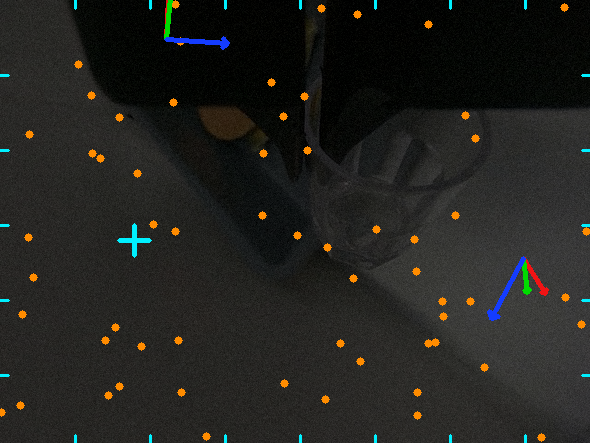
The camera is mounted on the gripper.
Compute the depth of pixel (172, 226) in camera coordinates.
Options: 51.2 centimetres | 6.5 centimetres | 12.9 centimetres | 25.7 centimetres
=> 51.2 centimetres
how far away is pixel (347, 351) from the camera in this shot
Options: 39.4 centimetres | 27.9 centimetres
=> 39.4 centimetres
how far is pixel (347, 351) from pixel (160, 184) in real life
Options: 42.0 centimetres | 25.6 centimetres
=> 42.0 centimetres
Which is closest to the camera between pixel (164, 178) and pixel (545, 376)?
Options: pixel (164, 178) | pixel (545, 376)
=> pixel (545, 376)
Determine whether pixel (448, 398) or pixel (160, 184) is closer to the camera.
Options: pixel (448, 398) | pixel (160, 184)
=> pixel (448, 398)
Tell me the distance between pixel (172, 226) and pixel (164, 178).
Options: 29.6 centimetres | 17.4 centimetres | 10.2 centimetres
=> 17.4 centimetres
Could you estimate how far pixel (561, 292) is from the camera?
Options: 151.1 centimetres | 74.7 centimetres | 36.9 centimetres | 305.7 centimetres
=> 36.9 centimetres
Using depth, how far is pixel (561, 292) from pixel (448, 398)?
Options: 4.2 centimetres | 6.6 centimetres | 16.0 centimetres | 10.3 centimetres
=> 16.0 centimetres
